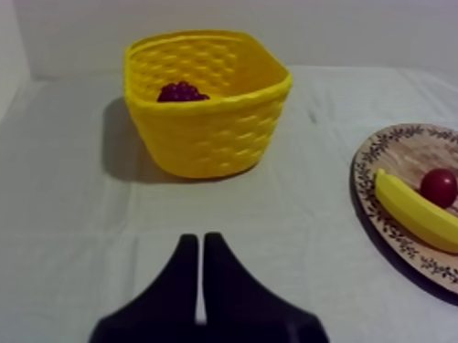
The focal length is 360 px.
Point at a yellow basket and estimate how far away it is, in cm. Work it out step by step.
Pixel: (207, 136)
Opposite edges: (127, 103), (282, 103)
Size in pixels = 282 − 127 = 155 px
Real size ≈ 16.7 cm
Depth = focal length × real size / size in pixels = 360 × 16.7 / 155 = 38.8 cm
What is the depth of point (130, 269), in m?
0.33
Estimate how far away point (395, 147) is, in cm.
44.1
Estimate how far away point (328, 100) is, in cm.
55.6
